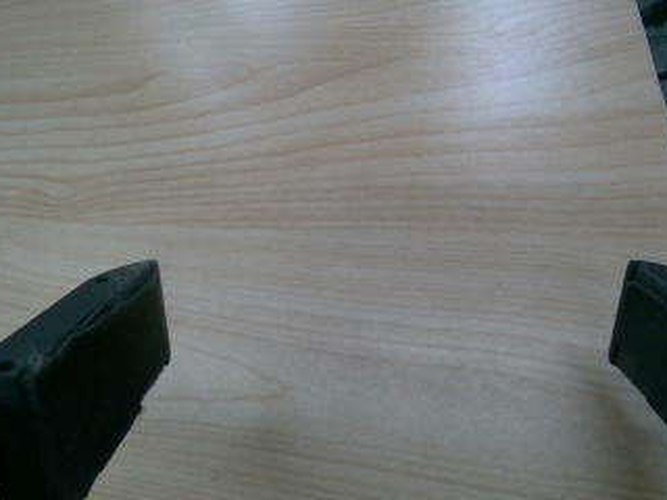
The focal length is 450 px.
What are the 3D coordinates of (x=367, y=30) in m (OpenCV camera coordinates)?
(0.015, -0.095, 0.195)

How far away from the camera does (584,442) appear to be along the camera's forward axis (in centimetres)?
9.5

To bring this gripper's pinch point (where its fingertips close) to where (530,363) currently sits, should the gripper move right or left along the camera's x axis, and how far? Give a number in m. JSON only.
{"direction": "right", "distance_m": 0.034}

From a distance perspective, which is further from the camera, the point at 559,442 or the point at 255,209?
the point at 255,209

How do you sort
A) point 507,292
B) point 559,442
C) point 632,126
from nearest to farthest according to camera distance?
point 559,442 < point 507,292 < point 632,126

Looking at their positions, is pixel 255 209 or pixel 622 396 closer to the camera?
pixel 622 396

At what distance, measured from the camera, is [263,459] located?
0.108 metres

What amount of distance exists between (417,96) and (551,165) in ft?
0.179

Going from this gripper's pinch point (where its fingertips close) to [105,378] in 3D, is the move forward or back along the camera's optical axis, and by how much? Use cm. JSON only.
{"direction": "back", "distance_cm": 4.1}

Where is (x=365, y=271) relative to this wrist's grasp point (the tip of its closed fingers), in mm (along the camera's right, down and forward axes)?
(-4, -2, 18)

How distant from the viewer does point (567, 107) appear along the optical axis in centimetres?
14.6

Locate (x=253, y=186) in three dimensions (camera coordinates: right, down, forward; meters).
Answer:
(-0.028, -0.022, 0.158)

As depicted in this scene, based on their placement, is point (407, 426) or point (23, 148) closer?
point (407, 426)

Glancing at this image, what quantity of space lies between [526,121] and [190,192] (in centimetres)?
11.8

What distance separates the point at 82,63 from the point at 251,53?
95 millimetres

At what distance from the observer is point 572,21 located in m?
0.168

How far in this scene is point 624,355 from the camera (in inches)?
3.25

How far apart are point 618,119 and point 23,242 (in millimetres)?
208

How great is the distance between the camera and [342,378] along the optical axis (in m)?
0.115

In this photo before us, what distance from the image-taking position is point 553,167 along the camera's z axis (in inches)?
5.37

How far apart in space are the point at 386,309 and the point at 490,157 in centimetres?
6.2

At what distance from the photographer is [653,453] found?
0.300 feet

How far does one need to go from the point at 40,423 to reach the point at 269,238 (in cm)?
9.1

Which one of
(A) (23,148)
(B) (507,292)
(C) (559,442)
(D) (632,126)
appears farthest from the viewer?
(A) (23,148)

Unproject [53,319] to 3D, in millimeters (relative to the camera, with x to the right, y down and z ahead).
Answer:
(-41, 10, 68)

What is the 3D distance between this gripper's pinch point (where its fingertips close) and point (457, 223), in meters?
0.035

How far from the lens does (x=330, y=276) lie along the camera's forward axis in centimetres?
13.2
